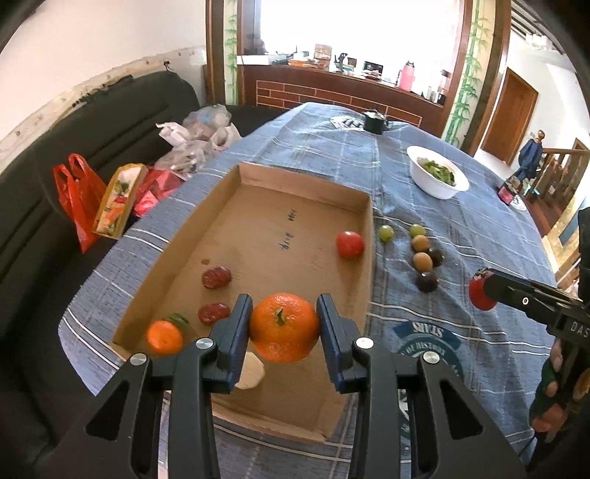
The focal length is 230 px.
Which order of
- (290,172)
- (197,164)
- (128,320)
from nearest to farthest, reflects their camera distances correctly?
(128,320), (290,172), (197,164)

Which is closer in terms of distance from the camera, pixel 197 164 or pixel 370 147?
pixel 370 147

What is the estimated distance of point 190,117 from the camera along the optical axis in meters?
0.996

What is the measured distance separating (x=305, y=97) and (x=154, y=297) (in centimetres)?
126.1

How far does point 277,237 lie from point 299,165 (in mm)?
178

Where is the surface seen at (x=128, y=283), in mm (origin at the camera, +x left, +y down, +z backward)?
(187, 51, -225)

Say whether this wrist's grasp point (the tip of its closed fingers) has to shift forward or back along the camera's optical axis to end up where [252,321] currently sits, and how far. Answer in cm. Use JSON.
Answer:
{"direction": "back", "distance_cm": 2.7}

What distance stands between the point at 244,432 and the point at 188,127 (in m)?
1.156

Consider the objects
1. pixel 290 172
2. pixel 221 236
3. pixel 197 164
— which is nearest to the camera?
pixel 221 236

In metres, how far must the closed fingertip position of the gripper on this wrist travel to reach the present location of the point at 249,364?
0.074

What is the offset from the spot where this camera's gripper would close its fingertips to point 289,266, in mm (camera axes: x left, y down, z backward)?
(-6, -6, -128)

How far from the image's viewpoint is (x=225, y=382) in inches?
2.57

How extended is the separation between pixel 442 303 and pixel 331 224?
18.9 centimetres

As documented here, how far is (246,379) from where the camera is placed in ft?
0.499

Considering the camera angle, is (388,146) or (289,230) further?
(388,146)

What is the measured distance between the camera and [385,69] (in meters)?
0.859

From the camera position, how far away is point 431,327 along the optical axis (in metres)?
0.214

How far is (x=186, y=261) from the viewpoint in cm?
25.6

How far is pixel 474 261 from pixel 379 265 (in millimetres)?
198

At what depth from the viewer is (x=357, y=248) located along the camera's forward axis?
0.255 m

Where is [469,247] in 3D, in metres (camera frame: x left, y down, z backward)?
(-0.316, 0.009, -0.293)

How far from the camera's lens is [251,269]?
254 millimetres

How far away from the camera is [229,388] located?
2.59 inches

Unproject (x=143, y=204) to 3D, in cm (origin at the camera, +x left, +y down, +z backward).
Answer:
(49.4, -13.2, -68.6)

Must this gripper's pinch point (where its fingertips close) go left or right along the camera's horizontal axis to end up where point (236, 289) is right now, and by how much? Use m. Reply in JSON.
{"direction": "left", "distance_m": 0.050}

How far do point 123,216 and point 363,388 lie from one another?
84.4 cm

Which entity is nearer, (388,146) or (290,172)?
(290,172)
